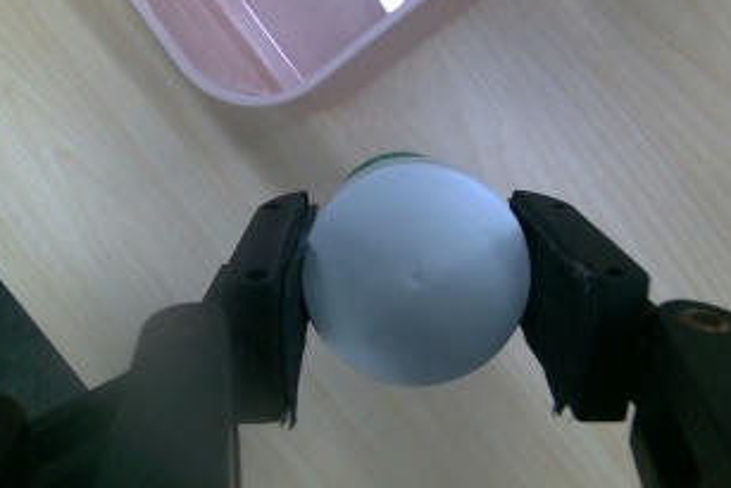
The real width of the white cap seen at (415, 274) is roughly 3.8 centimetres.
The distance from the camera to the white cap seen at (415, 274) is 8.7 centimetres.
